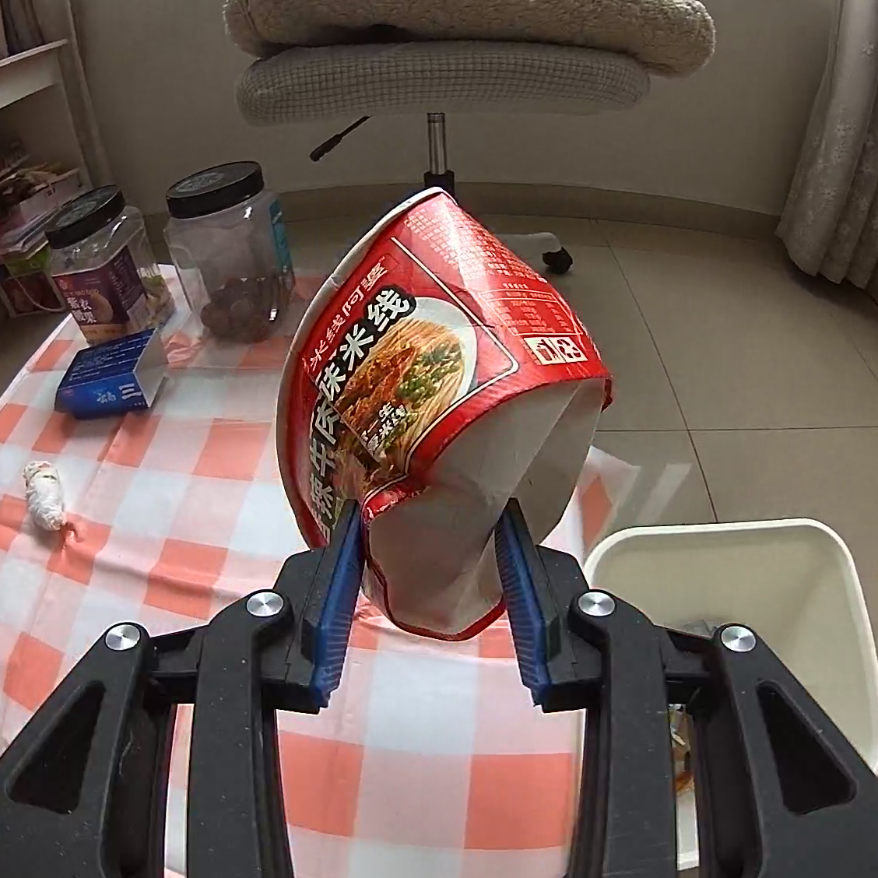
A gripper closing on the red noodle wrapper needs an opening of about 10.0 cm.
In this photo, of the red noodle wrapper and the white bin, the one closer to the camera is the red noodle wrapper.
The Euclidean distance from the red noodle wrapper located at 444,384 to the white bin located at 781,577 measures 36.8 cm.
